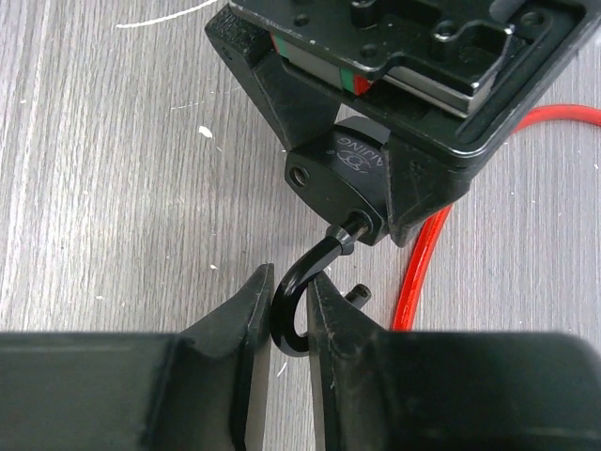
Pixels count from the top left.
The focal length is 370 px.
1. is the spot at pixel x=498, y=64 nearer to camera compared to the spot at pixel x=298, y=272
(Y/N)
Y
2. is the spot at pixel x=338, y=53 nearer to camera compared to the spot at pixel x=306, y=194
(Y/N)
Y
3. is the spot at pixel x=488, y=152 nearer to camera compared to the spot at pixel x=145, y=345
(Y/N)
N
4. If I drew a straight line from the spot at pixel x=498, y=64 to the spot at pixel x=488, y=152, how long would it be? In cm, please.
1.8
5. What depth would a depth sensor at the camera report for the spot at pixel x=436, y=146? In cm, please.
8.0
6. how far is the spot at pixel x=436, y=146 from the spot at pixel x=338, y=53 in real life
In cm, please.
2.9
7. What distance is there between the spot at pixel x=306, y=194 and the spot at pixel x=145, y=345? In cm, please.
13.6
